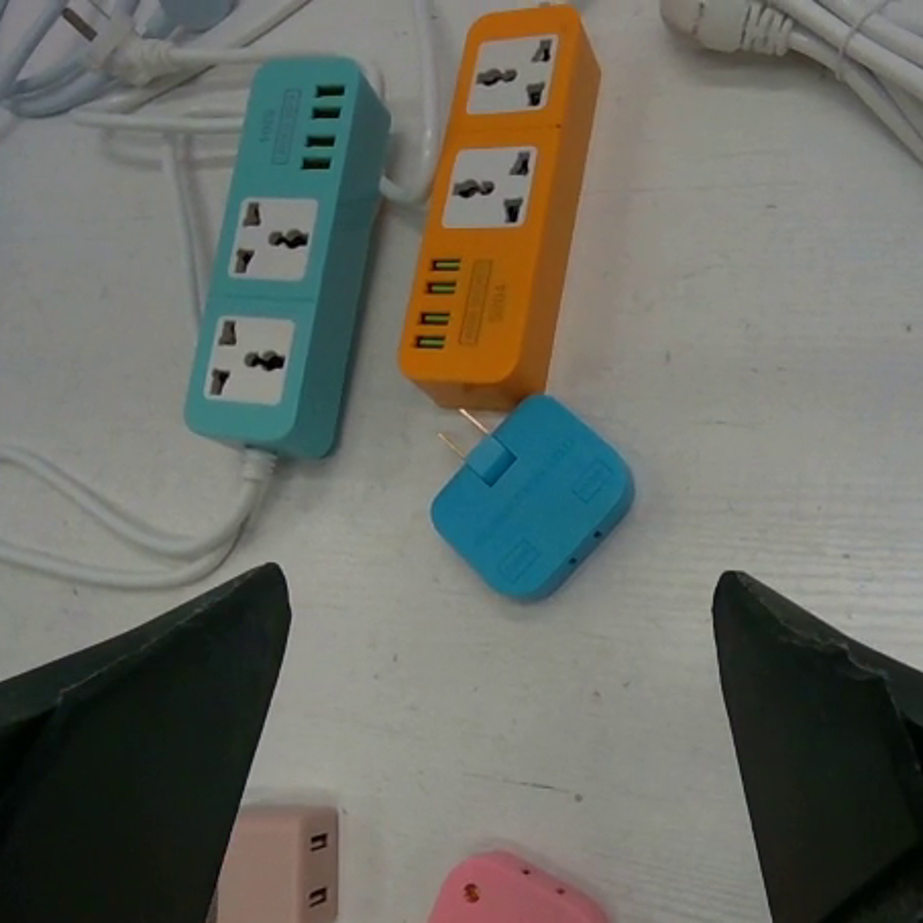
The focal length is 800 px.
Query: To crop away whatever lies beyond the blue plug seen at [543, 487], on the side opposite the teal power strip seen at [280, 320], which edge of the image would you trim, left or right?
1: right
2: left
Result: 1
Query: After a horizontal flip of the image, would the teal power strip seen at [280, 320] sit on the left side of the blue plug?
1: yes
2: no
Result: 2
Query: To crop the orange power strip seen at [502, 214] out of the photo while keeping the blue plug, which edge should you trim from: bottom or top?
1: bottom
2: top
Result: 2
